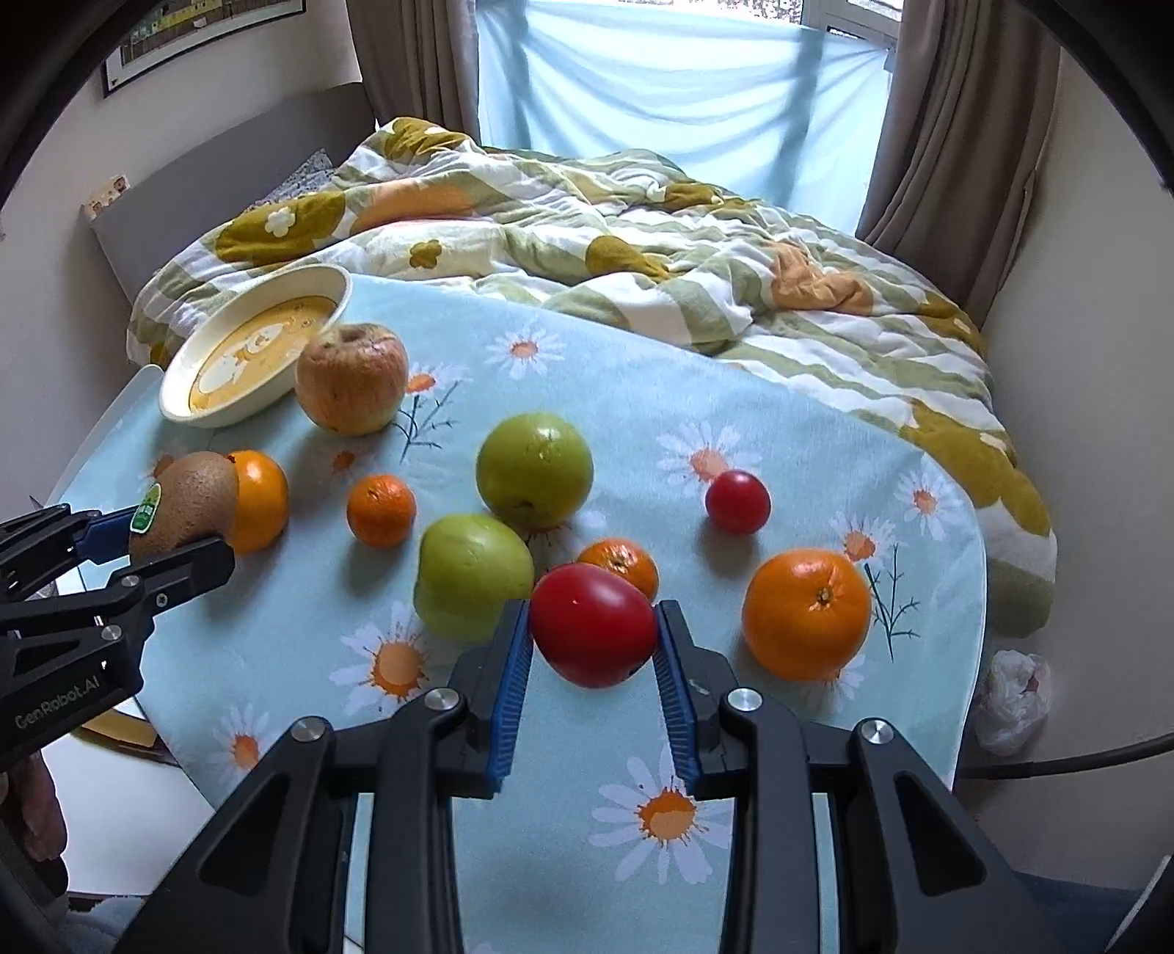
the red tomato at (593, 624) real width: 0.034 m
